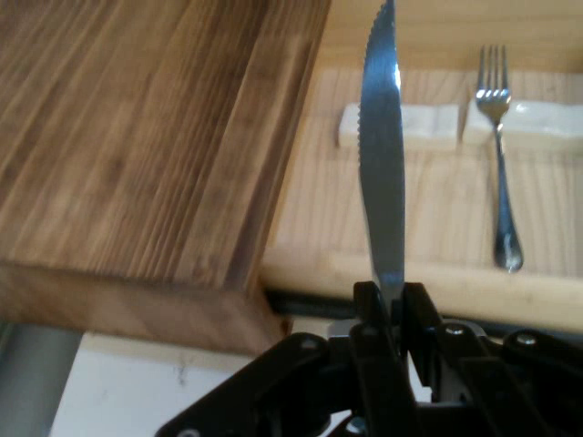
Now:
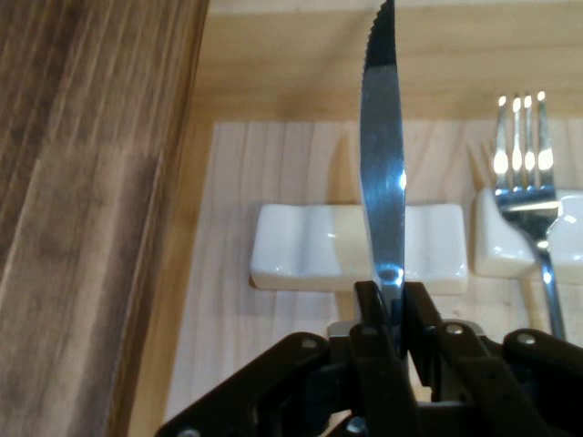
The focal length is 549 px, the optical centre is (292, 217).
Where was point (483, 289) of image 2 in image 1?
[466, 149]
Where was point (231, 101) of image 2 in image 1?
[333, 52]
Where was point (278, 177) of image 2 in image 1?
[355, 96]
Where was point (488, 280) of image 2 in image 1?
[469, 146]
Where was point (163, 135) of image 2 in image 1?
[314, 34]
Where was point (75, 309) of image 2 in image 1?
[275, 92]
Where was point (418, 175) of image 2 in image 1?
[436, 97]
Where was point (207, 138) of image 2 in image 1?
[315, 76]
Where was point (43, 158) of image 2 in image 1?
[258, 41]
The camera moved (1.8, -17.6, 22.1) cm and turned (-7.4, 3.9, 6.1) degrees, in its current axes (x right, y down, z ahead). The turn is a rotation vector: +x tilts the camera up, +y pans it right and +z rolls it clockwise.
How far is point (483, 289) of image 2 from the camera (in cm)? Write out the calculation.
Match in image 1: (466, 149)
Lens distortion: small
Without the rotation = (466, 149) rotated by (7.4, -3.9, -6.1) degrees = (418, 61)
Parallax in y = 61 - 289 = -228 px
Pixels from centre = 61 - 217 = -156 px
Depth = (focal length * move down - pixels from centre * move ahead) / parallax = (549 * (-17.6) - (-156) * 22.1) / (-228) = (-9662.4 - (-3447.6)) / (-228) = -6214.8 / (-228) = 27.3 cm
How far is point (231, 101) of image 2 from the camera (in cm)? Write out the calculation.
Match in image 1: (333, 52)
Lens distortion: small
Without the rotation = (333, 52) rotated by (7.4, -3.9, -6.1) degrees = (274, -30)
Parallax in y = -30 - 101 = -131 px
Pixels from centre = -30 - 217 = -247 px
Depth = (focal length * move down - pixels from centre * move ahead) / parallax = (549 * (-17.6) - (-247) * 22.1) / (-131) = (-9662.4 - (-5458.7)) / (-131) = -4203.7 / (-131) = 32.1 cm
